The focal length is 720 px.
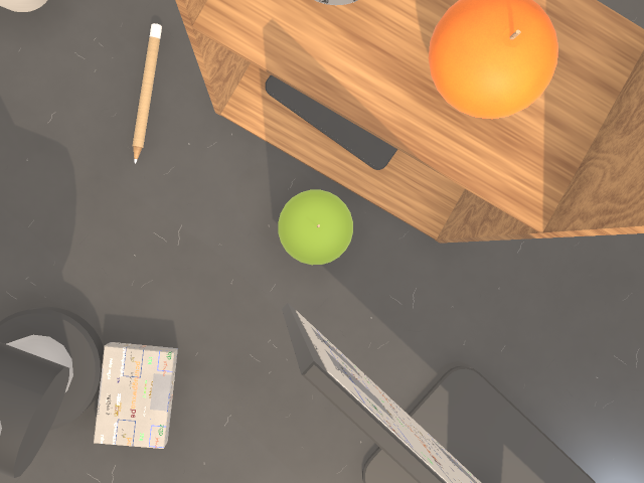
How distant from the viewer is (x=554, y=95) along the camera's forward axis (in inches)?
18.48

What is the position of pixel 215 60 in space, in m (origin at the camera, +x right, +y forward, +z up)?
(-0.085, 0.575, 0.144)

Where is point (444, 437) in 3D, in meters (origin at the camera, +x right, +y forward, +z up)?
(0.128, 0.752, -0.204)

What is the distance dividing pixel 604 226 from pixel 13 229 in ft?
1.898

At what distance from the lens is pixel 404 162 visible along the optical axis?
2.482 feet

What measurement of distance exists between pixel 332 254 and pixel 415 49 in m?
0.277

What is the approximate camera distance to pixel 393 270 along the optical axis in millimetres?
761

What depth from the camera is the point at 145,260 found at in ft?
2.429

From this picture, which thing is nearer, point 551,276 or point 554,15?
point 554,15

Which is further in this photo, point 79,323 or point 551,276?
point 551,276

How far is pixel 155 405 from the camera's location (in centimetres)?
70.9

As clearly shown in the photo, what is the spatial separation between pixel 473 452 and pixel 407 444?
0.467 meters

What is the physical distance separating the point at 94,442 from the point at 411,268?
363 mm

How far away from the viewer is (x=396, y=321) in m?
0.760

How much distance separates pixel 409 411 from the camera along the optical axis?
76.0cm

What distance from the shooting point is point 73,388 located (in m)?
0.699

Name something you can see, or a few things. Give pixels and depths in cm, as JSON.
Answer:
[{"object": "pen", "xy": [146, 90], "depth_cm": 73.2}, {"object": "box", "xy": [135, 395], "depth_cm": 70.8}]
